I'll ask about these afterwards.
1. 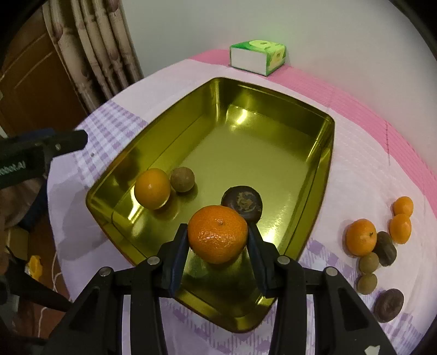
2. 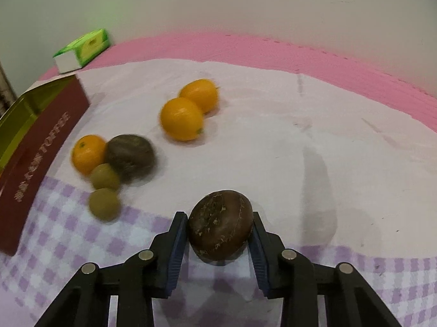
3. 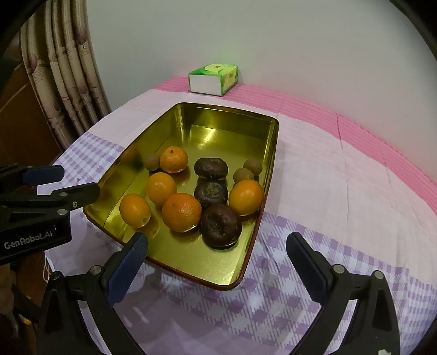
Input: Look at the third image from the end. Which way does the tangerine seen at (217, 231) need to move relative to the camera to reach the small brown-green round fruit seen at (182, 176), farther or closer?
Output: farther
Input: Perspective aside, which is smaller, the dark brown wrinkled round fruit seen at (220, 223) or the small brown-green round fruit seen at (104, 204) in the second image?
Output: the small brown-green round fruit
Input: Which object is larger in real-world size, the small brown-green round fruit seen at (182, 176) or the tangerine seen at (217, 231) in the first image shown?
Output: the tangerine
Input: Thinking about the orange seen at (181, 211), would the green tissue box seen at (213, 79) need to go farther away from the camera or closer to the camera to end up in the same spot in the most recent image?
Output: closer
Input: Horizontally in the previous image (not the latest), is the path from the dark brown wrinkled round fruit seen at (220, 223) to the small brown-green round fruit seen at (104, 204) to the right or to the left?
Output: left
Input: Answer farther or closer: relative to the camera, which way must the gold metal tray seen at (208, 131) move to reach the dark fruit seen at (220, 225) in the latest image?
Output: closer
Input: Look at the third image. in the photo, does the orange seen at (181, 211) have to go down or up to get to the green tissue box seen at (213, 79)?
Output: up
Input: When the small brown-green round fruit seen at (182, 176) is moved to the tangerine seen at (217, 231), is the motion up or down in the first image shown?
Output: down
